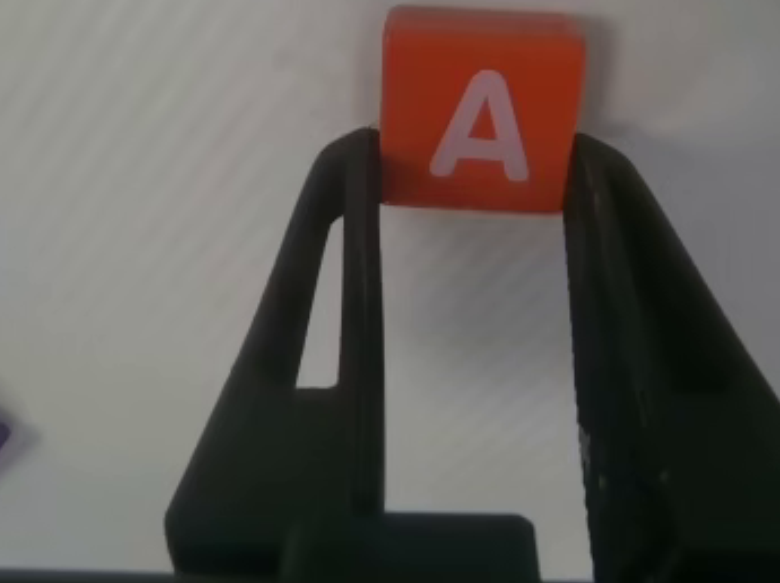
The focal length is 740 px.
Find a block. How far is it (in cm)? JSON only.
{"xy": [480, 66], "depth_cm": 11.1}
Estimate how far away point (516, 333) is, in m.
0.15
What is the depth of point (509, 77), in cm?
11.1
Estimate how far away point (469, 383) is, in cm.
15.6
